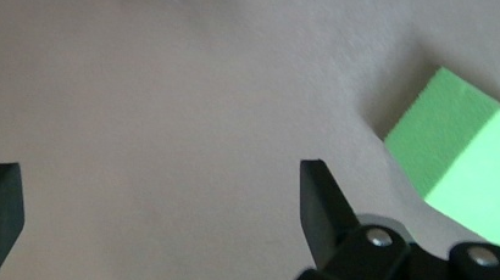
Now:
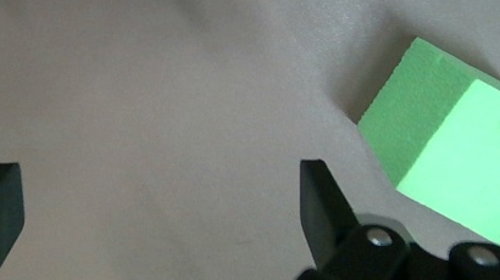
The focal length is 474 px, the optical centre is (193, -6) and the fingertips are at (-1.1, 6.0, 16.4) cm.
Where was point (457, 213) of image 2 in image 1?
[475, 224]
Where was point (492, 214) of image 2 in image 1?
out of view
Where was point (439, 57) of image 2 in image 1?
[464, 88]
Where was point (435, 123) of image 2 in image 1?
[461, 145]
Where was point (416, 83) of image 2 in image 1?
[442, 109]
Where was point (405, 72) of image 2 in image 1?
[431, 98]
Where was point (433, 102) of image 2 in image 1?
[458, 127]
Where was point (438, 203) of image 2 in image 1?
[460, 215]
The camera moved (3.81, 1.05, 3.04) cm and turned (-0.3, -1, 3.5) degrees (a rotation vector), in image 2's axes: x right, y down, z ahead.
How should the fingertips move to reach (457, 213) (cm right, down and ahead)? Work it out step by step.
In image 1: (475, 224)
Lens distortion: small
Without the rotation = (475, 224) rotated by (0.3, 1, -3.5) degrees = (499, 205)
Disparity in x = 499 − 457 = 42 px
Pixels from centre = 499 − 193 = 306 px
Depth = (focal length × move right − pixels from centre × move ahead) / disparity = (474 × 3.81 − 306 × 3.04) / 42 = (1805.94 − 930.24) / 42 = 875.7 / 42 = 20.9 cm
Right of the camera ≈ 11.8 cm
Down from the camera ≈ 9.9 cm
Offset = (right, down, depth) − fingertips = (11.8, 9.9, 20.9) − (-1.1, 6.0, 16.4) = (12.9, 3.9, 4.5) cm
Is that point where the fingertips would close? no
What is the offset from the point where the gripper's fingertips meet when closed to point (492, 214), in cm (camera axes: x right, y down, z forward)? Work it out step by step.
In image 1: out of view, so can't triangulate
Estimated depth ≈ 20.3 cm
Right of the camera ≈ 13.0 cm
Down from the camera ≈ 9.6 cm
Offset = (right, down, depth) − fingertips = (13.0, 9.6, 20.3) − (-1.1, 6.0, 16.4) = (14.1, 3.6, 3.9) cm
Is that point where the fingertips would close? no
